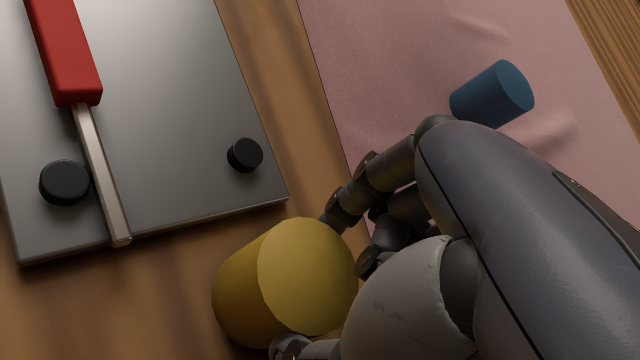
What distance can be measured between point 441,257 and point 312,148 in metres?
0.19

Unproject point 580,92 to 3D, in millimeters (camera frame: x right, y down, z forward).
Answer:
(354, -119, 593)

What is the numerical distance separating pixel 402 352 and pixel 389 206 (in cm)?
8.5

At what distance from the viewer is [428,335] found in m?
0.10

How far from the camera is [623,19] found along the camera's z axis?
90.9 centimetres

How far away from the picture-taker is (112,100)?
20.9 centimetres

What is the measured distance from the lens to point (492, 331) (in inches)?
3.20

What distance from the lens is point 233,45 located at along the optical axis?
0.906 feet

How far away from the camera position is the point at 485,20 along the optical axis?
50.9 centimetres

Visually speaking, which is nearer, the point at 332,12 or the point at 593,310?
the point at 593,310

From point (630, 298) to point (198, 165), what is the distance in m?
0.19

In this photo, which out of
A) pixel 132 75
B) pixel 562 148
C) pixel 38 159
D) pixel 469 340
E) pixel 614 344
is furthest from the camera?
pixel 562 148

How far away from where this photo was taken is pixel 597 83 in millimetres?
648

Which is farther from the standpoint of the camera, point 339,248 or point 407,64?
point 407,64

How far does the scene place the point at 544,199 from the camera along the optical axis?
0.09 meters

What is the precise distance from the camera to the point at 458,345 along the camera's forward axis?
94 millimetres

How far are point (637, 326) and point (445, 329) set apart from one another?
3.6 cm

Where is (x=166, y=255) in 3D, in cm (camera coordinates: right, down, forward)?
(-7.1, 3.5, 20.2)

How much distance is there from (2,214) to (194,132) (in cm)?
9.0

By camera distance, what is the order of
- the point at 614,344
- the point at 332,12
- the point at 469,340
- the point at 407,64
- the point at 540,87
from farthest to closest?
the point at 540,87
the point at 407,64
the point at 332,12
the point at 469,340
the point at 614,344

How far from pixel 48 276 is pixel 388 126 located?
0.24 metres

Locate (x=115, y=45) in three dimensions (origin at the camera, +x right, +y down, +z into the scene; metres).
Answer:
(-0.104, -0.068, 0.221)

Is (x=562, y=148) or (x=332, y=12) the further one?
(x=562, y=148)
